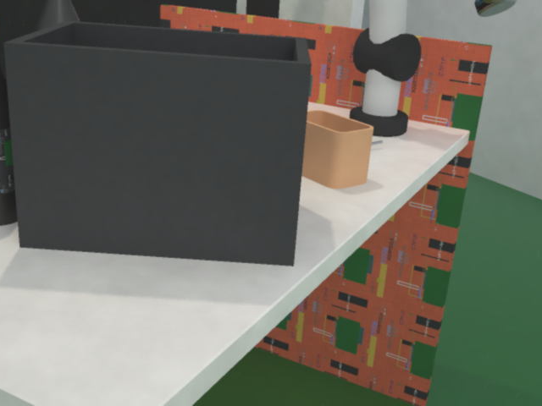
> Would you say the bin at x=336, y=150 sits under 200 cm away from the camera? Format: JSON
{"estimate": true}
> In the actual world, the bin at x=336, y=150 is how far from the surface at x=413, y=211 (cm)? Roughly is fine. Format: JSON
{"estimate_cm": 56}
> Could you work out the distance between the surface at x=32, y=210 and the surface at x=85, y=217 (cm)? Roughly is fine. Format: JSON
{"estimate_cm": 6}
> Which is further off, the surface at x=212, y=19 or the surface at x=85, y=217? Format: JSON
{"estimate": "surface at x=212, y=19"}
